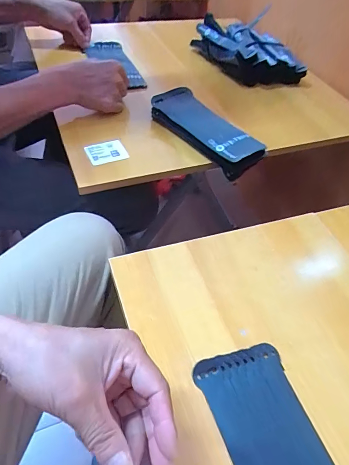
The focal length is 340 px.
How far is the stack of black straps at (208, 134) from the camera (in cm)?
58.2
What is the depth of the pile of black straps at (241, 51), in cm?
78.7
